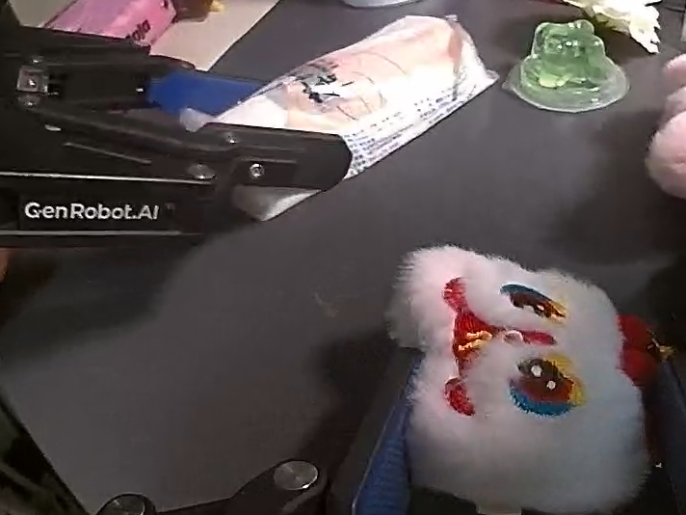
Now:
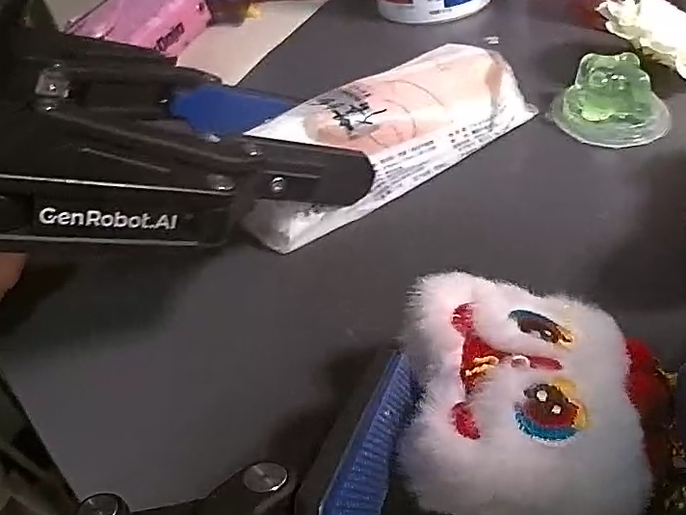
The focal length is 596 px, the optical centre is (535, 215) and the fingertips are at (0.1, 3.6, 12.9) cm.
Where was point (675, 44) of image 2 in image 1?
[629, 10]
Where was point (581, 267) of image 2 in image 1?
[548, 224]
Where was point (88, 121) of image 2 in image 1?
[67, 115]
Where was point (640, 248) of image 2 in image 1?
[603, 204]
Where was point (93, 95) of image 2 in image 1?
[72, 87]
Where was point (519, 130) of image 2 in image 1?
[481, 97]
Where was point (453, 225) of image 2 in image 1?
[425, 189]
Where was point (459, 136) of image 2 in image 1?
[424, 106]
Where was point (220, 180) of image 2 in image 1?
[200, 169]
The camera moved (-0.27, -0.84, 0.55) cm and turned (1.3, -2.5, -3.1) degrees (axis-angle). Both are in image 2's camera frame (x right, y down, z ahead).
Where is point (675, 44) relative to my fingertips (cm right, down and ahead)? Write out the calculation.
In image 1: (629, 10)
Lens distortion: too large to triangulate
Estimated depth ≈ 22.8 cm
Right of the camera ≈ 5.7 cm
Down from the camera ≈ -6.8 cm
Offset = (right, down, depth) − fingertips = (5.7, -6.8, 22.8) − (0.1, 3.6, 12.9) = (5.6, -10.4, 9.9) cm
Would closing now pinch that exact spot? no
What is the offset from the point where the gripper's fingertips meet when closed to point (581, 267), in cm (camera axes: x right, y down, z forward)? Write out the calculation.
In image 1: (548, 224)
Lens distortion: small
Corrected for the turn = (548, 224) rotated by (-1.3, 2.5, 3.1) degrees = (573, 239)
Shift in y = 239 − 267 = -28 px
Pixels from centre = 239 − 215 = 24 px
Depth = (focal length × move down − pixels from centre × move ahead) ÷ shift = (596 × (-0.84) − 24 × 0.55) ÷ (-28) = (-500.64 − 13.2) ÷ (-28) = -513.84 ÷ (-28) = 18.4 cm
Right of the camera = (x − centre x) × depth ÷ focal length = (581 − 535) × 18.4 ÷ 596 = 1.4 cm
Down from the camera = (y − centre y) × depth ÷ focal length = (267 − 215) × 18.4 ÷ 596 = 1.6 cm
Offset = (right, down, depth) − fingertips = (1.4, 1.6, 18.4) − (0.1, 3.6, 12.9) = (1.3, -2.0, 5.5) cm
Would closing now pinch that exact spot? no
